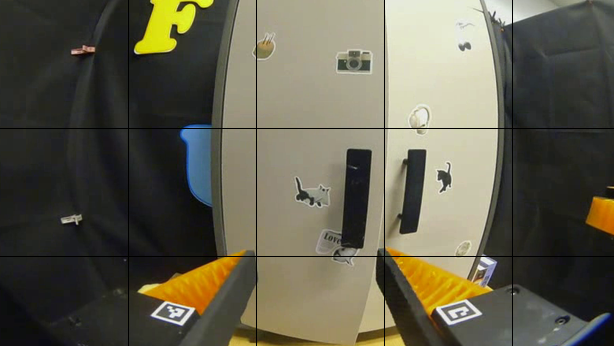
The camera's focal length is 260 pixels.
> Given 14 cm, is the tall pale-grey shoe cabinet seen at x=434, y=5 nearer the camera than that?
No
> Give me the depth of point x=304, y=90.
29.6 cm
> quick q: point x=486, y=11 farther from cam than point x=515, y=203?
No
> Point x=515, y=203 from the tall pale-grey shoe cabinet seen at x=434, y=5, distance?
87.9 cm
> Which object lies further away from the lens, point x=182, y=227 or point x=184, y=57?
Point x=182, y=227
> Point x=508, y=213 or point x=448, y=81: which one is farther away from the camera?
Point x=508, y=213
